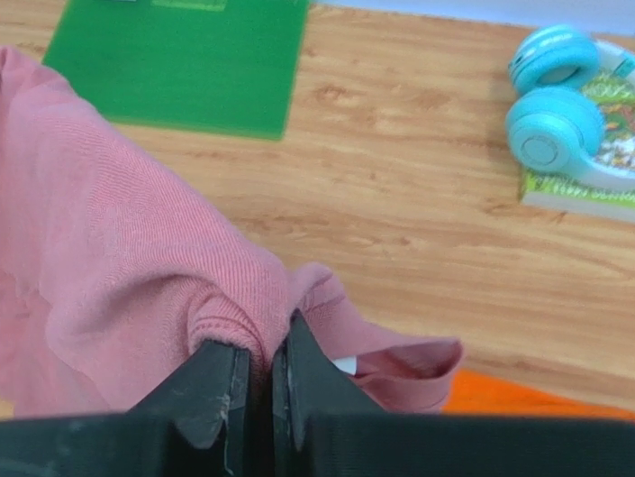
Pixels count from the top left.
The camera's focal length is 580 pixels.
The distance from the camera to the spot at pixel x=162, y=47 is 0.714 metres.
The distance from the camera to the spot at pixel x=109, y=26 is 0.728 metres.
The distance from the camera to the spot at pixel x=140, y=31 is 0.726 metres.
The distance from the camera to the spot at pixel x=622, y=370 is 0.547 metres.
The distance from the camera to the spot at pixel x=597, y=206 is 0.611 metres.
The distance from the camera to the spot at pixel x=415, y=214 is 0.617 metres.
